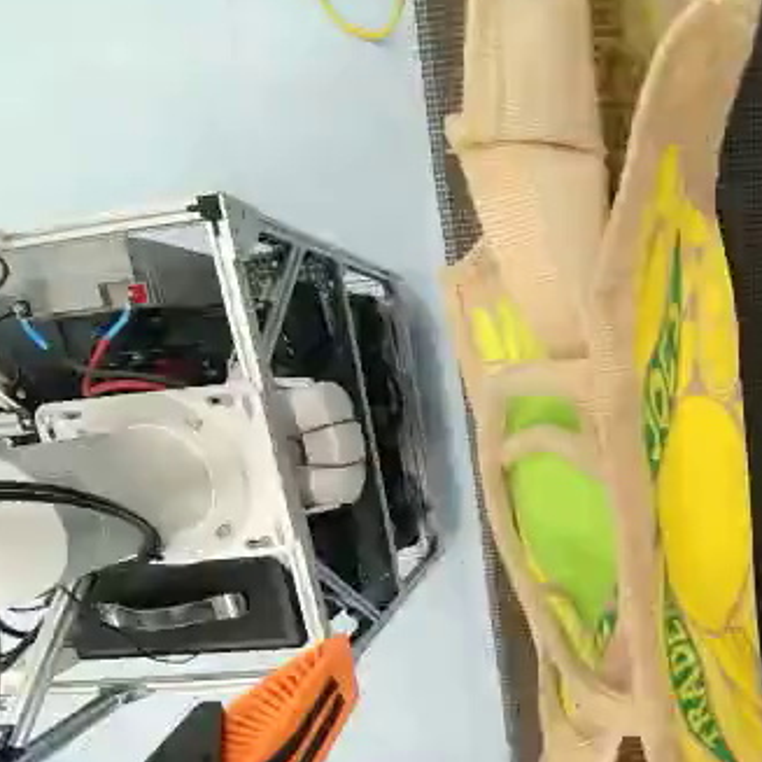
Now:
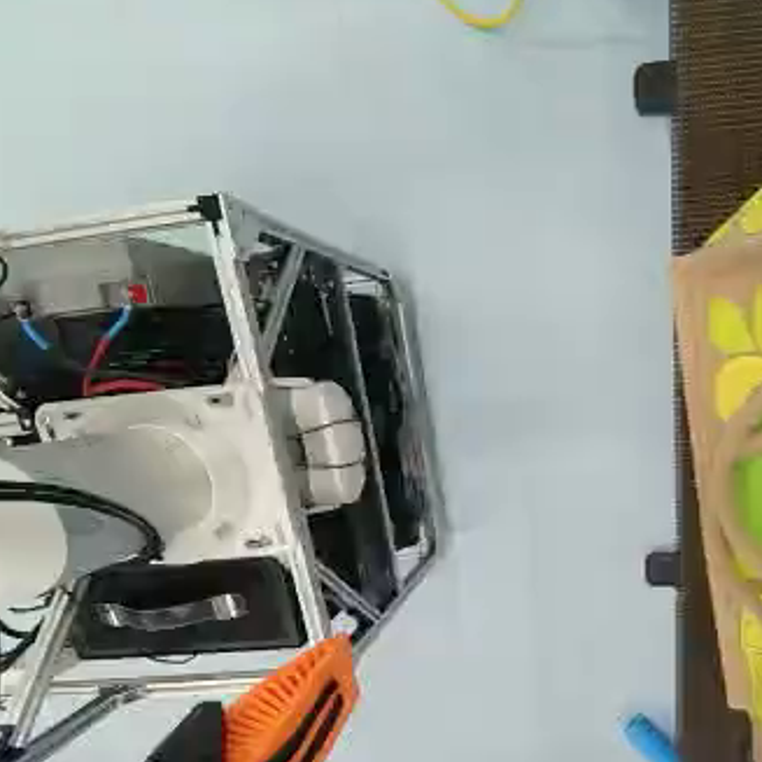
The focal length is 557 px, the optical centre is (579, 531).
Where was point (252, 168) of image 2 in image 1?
[156, 187]
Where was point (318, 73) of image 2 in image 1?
[213, 92]
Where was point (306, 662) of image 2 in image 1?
on the gripper
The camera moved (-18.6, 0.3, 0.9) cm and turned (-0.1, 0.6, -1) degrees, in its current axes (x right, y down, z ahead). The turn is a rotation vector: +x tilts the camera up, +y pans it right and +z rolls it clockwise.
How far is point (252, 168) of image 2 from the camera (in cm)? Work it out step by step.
Same point in image 1: (156, 187)
Lens distortion: too large to triangulate
Estimated depth ≈ 96.3 cm
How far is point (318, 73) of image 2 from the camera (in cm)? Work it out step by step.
Same point in image 1: (213, 92)
Lens distortion: too large to triangulate
Estimated depth ≈ 91.5 cm
